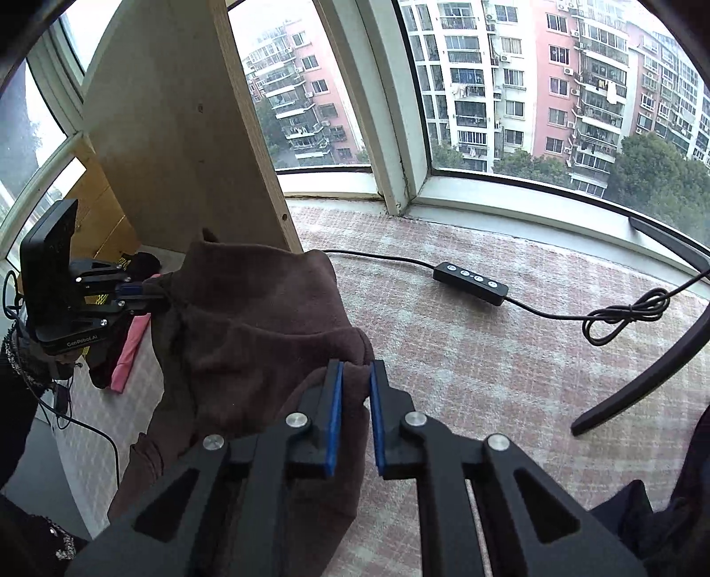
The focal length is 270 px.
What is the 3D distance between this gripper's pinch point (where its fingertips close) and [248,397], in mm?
95

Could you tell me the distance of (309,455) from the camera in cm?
7.0

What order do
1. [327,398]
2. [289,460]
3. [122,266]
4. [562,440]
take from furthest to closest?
[122,266], [562,440], [327,398], [289,460]

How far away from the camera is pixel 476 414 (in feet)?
0.613

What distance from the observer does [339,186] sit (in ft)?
1.204

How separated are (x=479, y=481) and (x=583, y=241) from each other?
1.013 ft

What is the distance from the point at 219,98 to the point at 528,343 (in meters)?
0.347

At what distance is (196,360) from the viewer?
0.656 ft

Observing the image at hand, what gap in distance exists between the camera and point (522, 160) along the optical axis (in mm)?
264

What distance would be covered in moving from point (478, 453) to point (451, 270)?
19.6 centimetres

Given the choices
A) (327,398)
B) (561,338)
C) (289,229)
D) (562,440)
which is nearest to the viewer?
(327,398)

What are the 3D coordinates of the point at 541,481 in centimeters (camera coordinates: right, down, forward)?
(5.1, 5.1, 4.8)

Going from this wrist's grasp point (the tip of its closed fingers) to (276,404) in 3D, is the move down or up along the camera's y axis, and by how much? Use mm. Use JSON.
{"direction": "down", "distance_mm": 35}

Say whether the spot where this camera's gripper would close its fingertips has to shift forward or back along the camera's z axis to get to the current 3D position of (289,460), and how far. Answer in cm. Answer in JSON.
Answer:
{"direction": "back", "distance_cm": 6.2}

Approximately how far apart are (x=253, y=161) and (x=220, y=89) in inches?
3.12

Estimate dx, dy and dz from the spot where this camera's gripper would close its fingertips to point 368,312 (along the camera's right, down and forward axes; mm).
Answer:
(12, -21, 134)

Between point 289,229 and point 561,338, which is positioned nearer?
point 561,338

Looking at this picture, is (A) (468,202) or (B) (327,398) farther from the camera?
(A) (468,202)

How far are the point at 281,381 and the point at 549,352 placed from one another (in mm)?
220

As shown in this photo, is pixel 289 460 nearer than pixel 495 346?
Yes

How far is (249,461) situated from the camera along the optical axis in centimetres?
6.6

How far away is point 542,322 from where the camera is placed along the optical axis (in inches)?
8.15

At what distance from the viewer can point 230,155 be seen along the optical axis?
216mm

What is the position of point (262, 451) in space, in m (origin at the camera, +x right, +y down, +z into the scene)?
(-0.027, 0.044, 0.065)

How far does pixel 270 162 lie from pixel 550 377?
0.313 meters

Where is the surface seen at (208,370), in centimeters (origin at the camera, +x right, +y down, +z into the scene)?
(-11.9, 6.0, 19.2)

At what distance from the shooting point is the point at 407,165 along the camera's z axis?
0.926 ft
